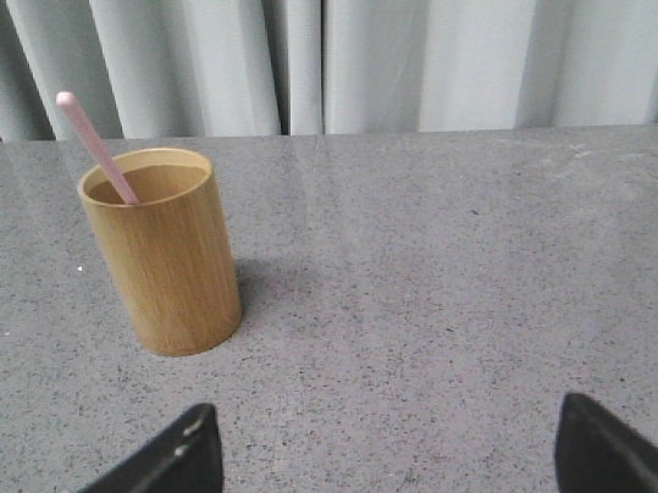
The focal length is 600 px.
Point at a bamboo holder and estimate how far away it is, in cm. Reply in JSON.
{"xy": [164, 244], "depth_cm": 37.9}
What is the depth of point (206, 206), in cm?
39.1
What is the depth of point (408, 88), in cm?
74.3
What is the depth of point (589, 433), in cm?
9.8
